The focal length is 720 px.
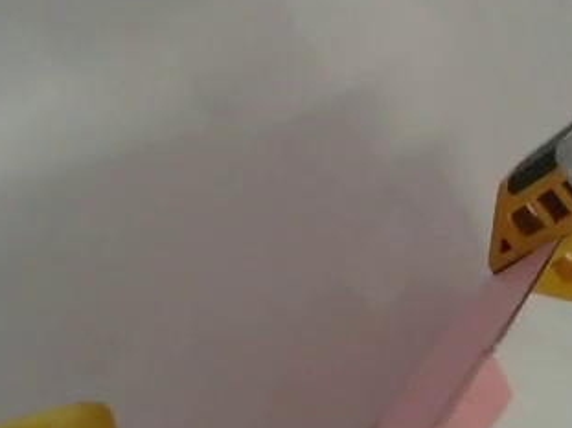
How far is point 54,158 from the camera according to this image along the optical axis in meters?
0.298

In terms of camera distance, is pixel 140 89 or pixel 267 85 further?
pixel 267 85

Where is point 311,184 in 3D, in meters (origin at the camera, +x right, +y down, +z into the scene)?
(0.014, -0.015, 0.368)

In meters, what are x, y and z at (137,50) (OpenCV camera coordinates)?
(-0.068, -0.076, 0.340)

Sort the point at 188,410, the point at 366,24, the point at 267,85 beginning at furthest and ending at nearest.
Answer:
the point at 366,24 > the point at 267,85 > the point at 188,410

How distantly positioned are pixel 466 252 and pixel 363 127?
0.309ft

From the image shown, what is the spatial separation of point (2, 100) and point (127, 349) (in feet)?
0.358

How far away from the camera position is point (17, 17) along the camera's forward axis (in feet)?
1.025

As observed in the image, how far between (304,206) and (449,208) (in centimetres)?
10.6

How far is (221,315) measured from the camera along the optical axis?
1.026 feet

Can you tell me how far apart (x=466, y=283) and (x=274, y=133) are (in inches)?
5.46

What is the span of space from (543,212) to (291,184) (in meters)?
0.166

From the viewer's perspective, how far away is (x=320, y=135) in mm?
384

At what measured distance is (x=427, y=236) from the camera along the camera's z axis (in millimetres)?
400

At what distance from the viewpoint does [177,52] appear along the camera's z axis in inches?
13.87

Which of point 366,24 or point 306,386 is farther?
point 366,24

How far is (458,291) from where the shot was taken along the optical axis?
0.398 m

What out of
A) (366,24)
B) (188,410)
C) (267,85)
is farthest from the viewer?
(366,24)

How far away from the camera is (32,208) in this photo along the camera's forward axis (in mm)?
286

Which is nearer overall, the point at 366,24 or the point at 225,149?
the point at 225,149

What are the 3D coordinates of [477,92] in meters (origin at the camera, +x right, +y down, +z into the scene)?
(0.132, -0.084, 0.482)

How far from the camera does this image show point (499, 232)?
0.231 metres

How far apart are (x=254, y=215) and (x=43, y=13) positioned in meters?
0.127
